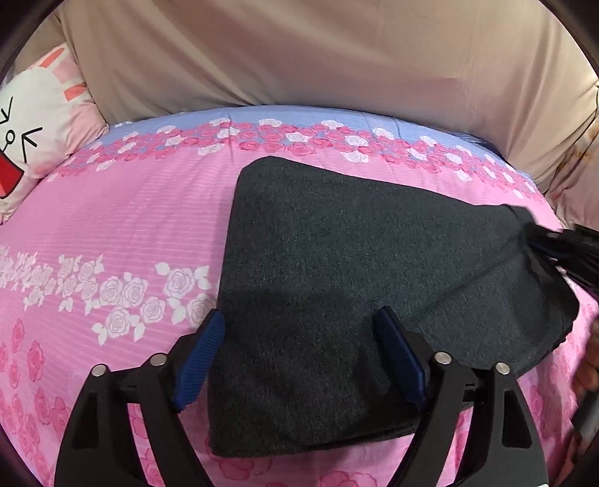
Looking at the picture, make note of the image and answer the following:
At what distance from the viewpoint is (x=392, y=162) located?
0.28 metres

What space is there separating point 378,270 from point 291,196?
82mm

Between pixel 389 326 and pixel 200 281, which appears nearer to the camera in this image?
pixel 389 326

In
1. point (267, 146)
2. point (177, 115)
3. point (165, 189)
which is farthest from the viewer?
point (177, 115)

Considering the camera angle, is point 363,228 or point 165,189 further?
point 165,189

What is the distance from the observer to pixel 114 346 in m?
0.11

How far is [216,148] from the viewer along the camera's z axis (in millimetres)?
268

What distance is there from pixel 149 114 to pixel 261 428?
1.955 feet

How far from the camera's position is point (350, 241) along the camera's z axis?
0.488 feet

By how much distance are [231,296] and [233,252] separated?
0.103 feet

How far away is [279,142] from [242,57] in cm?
19.4

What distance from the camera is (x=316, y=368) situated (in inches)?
3.89

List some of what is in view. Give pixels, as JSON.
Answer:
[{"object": "pillow", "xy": [26, 124]}]

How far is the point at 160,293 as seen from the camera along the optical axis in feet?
0.45

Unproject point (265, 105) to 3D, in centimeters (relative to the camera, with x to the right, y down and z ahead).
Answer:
(-6.9, -28.8, 38.9)

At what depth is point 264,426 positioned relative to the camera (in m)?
0.08

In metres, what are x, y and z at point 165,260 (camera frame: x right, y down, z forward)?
(-0.103, 0.007, 0.154)

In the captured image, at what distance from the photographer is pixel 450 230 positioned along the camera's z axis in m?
0.16
